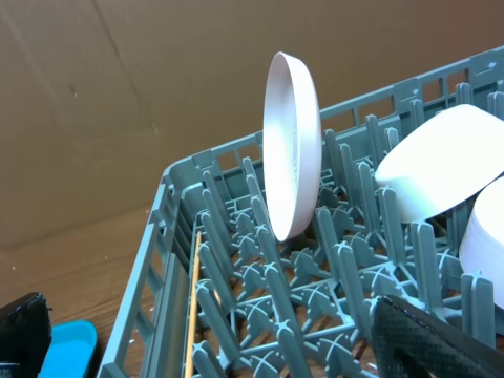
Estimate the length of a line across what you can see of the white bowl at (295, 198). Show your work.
Physical size ≈ 15.1 cm
Opposite edges: (292, 57), (292, 236)
Apparent size = 236 - 57 = 179 px
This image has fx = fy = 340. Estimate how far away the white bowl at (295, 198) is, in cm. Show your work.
Depth = focal length · physical size / apparent size = 340 · 15.1 / 179 = 28.7 cm
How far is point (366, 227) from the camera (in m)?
0.353
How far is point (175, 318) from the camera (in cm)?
31.0
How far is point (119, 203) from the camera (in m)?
0.667
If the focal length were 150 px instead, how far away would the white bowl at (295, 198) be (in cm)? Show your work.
Depth = focal length · physical size / apparent size = 150 · 15.1 / 179 = 12.7 cm
